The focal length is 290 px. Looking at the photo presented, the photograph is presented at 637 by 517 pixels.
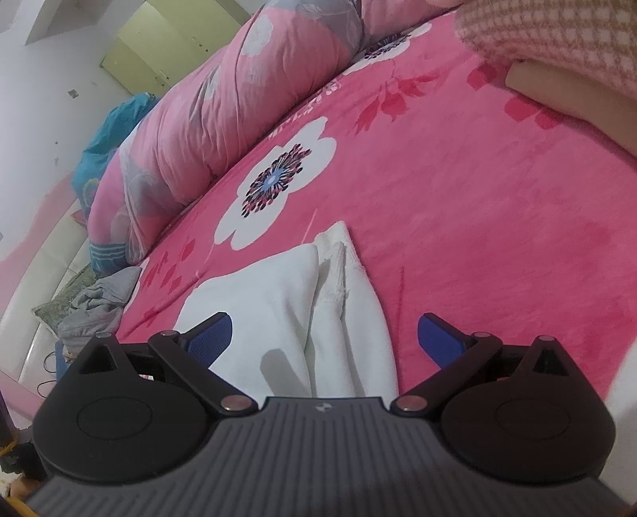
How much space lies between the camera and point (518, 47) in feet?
0.512

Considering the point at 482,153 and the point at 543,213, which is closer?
the point at 543,213

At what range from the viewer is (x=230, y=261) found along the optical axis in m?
0.380

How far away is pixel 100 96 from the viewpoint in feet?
5.385

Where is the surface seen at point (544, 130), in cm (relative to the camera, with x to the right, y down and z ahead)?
(17.7, -9.3, 17.6)

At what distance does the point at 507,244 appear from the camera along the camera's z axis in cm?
15.0

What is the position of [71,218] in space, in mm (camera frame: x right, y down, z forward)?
(-1357, -146, 1165)

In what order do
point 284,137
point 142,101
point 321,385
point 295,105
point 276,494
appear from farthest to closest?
point 142,101 → point 295,105 → point 284,137 → point 321,385 → point 276,494

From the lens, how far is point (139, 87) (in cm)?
184.6

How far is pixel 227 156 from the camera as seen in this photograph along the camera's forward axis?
2.073 ft

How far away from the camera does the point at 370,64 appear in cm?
51.6

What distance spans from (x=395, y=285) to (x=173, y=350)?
0.470 feet

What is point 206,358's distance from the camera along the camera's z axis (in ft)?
0.332

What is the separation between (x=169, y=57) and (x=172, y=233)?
6.130 feet

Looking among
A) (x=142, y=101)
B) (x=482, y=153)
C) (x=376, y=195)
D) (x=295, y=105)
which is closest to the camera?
(x=482, y=153)

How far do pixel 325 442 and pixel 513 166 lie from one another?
0.702ft

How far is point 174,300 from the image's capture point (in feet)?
1.435

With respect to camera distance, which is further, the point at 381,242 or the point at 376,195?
the point at 376,195

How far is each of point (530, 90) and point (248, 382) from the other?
0.326 meters

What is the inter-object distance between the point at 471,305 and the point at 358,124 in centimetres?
31.6

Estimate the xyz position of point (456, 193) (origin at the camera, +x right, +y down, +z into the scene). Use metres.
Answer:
(0.098, -0.039, 0.202)

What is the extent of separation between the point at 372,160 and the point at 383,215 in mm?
96
